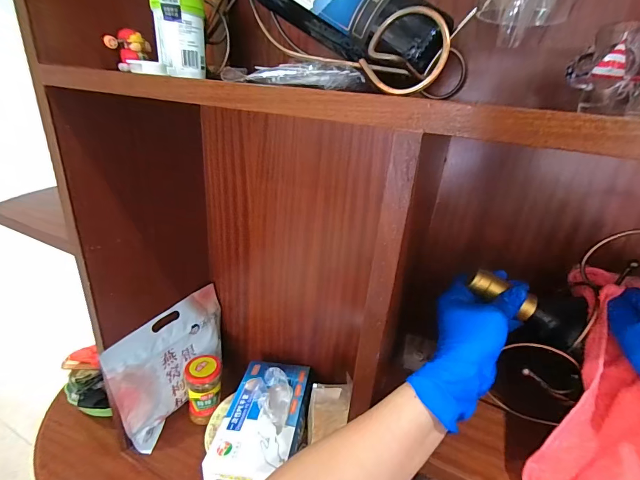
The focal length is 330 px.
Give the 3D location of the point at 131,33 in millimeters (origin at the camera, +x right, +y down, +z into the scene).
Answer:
(-226, -248, 399)

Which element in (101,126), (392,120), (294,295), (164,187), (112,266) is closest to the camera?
(392,120)

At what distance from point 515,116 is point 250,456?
533 millimetres

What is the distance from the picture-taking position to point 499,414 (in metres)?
0.35

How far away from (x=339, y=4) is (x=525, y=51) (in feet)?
0.72

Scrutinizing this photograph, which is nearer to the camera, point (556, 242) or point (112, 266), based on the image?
point (556, 242)

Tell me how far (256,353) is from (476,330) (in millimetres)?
521

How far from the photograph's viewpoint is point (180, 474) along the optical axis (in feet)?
2.02

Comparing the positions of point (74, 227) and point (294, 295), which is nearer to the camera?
point (74, 227)

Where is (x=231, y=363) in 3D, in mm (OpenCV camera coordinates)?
(-196, 273, 742)

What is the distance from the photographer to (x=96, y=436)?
611 millimetres

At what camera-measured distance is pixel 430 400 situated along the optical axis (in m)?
0.27

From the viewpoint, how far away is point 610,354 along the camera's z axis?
0.29 meters

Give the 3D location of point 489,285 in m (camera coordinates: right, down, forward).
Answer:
(0.173, 0.046, 0.341)

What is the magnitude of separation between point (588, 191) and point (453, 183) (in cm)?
14.4

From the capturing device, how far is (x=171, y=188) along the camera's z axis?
1.810 ft

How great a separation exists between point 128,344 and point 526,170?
626 mm

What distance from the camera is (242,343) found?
0.72m

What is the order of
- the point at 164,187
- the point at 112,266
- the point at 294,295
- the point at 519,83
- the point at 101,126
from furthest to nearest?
the point at 294,295 → the point at 164,187 → the point at 112,266 → the point at 101,126 → the point at 519,83

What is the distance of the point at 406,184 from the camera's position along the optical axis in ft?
1.57

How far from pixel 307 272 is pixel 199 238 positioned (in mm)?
224

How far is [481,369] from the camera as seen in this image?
0.28 meters

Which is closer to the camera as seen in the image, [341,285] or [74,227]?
[74,227]
